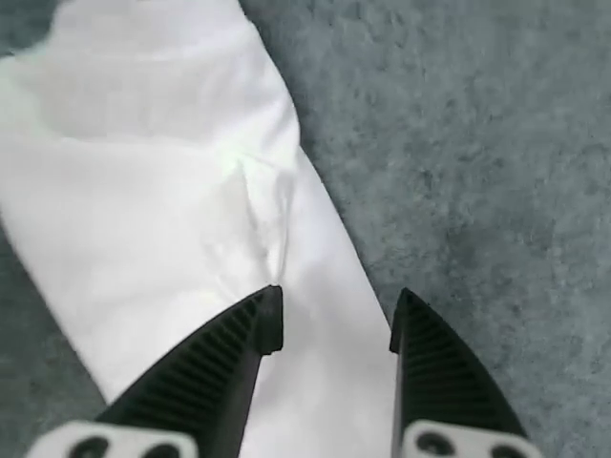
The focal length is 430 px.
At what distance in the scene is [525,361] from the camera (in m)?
0.213

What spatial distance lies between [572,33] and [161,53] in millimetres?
170

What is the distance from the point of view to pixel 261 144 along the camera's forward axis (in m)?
0.168

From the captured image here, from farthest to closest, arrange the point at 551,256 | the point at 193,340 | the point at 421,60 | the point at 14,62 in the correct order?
the point at 551,256 > the point at 421,60 > the point at 14,62 > the point at 193,340

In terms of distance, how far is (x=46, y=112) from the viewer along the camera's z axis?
15.2 centimetres

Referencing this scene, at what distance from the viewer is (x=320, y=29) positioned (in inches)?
6.57

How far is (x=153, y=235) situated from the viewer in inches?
6.54

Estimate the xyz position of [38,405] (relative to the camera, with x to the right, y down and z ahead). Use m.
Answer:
(-0.112, 0.072, 0.175)

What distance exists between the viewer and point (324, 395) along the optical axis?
0.192 metres

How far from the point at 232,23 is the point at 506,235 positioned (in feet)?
0.483

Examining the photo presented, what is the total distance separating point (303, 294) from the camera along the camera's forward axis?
0.586 feet

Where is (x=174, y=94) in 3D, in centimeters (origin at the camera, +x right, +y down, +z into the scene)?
(-5.1, -4.9, 15.8)

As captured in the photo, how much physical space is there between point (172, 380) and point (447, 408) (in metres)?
0.055

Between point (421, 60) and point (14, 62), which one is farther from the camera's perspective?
point (421, 60)

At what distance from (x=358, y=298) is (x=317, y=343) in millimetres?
27

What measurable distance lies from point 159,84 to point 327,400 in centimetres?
14.8

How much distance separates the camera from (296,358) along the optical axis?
7.36 inches

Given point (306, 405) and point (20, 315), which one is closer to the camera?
point (20, 315)

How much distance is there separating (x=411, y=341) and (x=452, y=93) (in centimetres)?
11.9

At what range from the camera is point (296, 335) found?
18.4cm

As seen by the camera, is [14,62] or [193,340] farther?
[14,62]

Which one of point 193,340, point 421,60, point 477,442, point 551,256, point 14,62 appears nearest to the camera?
point 477,442

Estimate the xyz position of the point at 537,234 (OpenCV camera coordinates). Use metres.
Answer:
(0.103, 0.002, 0.202)
